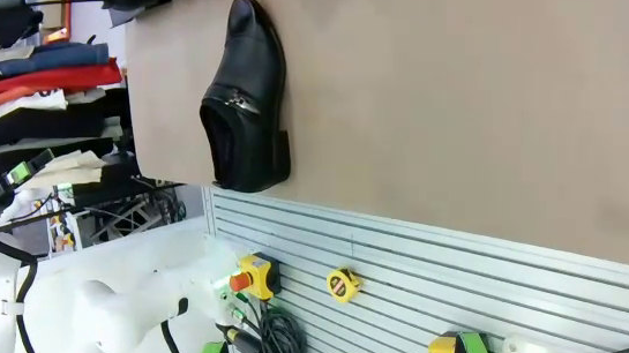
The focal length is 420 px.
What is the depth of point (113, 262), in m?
1.81
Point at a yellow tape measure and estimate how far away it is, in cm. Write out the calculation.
Pixel: (344, 283)
Endpoints: (331, 273), (354, 296)
Apparent size = sqrt((354 - 331)^2 + (296 - 273)^2) = 33 px
Physical size ≈ 5.9 cm
Depth = focal length * physical size / apparent size = 420 * 5.9 / 33 = 75.1 cm
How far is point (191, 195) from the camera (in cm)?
301.0
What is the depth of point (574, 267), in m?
0.46
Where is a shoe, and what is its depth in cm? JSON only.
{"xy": [241, 103], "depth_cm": 49.9}
